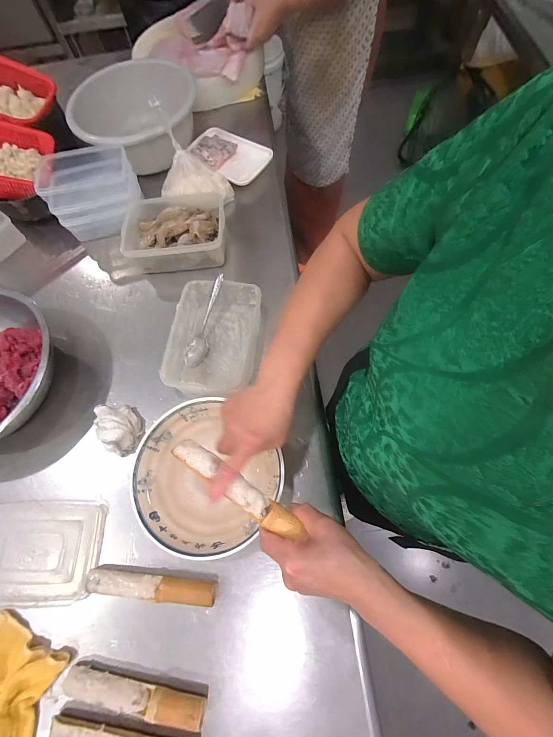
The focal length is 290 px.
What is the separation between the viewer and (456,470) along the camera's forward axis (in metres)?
0.21

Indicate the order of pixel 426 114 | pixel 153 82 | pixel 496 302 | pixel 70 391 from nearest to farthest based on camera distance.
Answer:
pixel 496 302
pixel 70 391
pixel 153 82
pixel 426 114

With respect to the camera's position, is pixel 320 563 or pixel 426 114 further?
pixel 426 114

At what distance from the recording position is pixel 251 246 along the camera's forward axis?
68.0 centimetres

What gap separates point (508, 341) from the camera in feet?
0.60

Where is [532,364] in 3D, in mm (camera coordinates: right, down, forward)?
(148, -1, 171)

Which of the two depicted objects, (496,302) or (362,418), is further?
(362,418)

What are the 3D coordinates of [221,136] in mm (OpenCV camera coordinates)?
(-140, -578, 781)

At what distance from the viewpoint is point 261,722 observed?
1.164 ft

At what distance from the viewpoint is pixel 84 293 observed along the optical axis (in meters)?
0.67

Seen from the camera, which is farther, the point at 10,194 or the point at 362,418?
the point at 10,194

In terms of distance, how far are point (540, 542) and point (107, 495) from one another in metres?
0.58

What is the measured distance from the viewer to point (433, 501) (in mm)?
228

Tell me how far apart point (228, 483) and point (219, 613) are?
263mm

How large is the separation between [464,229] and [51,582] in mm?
688

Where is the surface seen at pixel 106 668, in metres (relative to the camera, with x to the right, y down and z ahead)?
(-0.244, 0.432, 0.378)

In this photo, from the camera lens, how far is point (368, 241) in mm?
315

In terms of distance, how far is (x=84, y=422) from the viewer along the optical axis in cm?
53.6

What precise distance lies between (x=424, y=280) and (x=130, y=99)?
3.325ft

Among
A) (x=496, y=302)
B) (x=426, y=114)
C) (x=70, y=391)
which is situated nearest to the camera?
(x=496, y=302)

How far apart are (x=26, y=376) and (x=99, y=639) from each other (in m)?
0.47

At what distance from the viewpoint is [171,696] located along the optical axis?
353 millimetres
